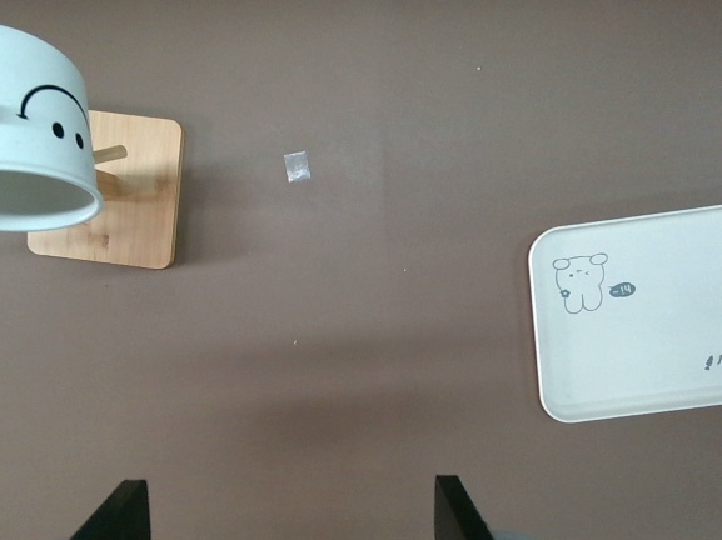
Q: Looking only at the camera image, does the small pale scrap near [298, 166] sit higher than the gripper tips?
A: Yes.
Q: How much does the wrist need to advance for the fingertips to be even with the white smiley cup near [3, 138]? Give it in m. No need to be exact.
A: 0.09 metres.
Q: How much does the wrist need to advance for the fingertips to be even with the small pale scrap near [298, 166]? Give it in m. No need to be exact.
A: 0.38 metres.
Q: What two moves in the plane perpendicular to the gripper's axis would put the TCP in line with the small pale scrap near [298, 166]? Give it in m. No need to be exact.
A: 0.02 metres to the left; 0.18 metres up.
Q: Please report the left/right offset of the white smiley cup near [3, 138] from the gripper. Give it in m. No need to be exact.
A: 0.15 metres to the left.
